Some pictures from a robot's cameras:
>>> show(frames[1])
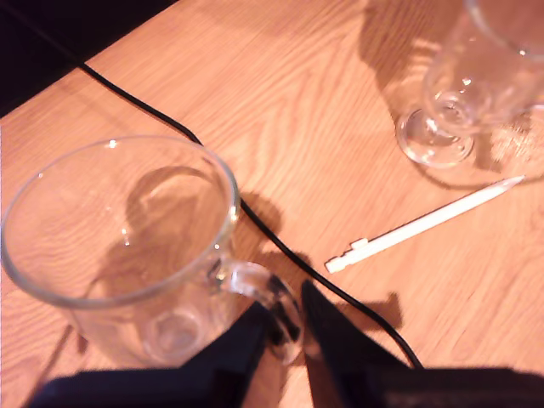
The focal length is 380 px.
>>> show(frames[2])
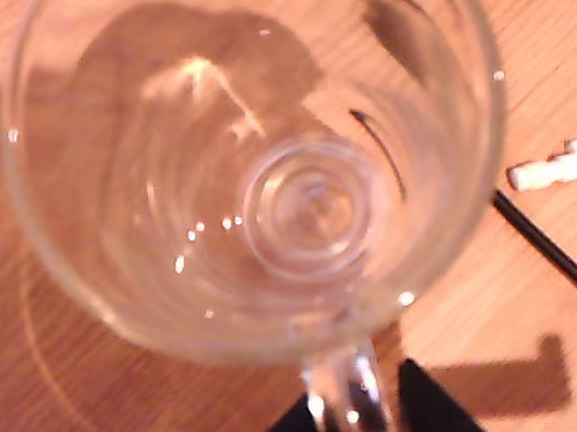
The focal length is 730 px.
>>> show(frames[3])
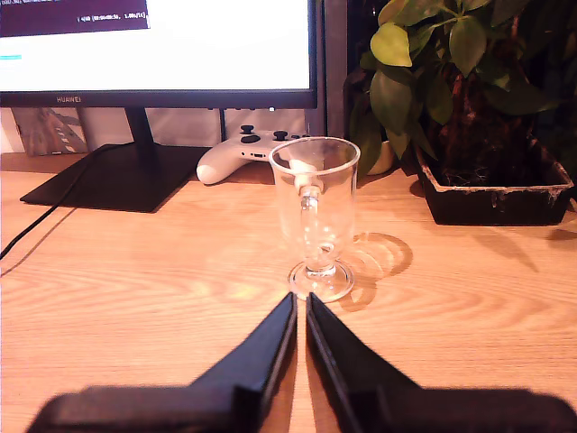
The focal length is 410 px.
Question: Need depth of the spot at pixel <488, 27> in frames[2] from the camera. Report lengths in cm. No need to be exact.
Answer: 23 cm.

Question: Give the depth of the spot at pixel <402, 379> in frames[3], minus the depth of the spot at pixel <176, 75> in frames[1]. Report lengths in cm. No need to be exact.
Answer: -21 cm.

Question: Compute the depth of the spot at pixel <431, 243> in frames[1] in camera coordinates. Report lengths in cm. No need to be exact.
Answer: 25 cm.

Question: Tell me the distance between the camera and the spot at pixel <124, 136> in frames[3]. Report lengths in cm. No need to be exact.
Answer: 64 cm.

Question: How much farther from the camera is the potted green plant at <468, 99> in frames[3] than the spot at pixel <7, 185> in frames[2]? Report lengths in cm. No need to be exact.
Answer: 20 cm.

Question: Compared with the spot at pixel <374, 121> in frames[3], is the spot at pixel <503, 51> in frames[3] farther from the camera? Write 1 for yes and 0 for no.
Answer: 0

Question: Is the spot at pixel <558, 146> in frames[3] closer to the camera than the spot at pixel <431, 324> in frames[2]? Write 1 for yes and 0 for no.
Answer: 0

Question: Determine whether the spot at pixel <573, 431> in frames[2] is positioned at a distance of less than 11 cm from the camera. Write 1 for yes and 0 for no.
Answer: 0

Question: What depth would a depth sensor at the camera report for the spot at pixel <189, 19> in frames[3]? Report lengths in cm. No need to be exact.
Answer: 42 cm.

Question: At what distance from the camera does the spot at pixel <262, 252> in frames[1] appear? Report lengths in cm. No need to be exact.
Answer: 24 cm.

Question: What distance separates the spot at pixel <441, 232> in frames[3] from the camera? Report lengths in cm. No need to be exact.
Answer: 39 cm.

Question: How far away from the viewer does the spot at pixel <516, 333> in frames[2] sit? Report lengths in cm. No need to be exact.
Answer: 20 cm.

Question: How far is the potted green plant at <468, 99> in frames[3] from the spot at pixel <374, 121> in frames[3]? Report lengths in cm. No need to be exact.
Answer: 10 cm.

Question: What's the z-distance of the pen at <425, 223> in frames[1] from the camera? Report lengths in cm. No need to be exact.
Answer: 25 cm.

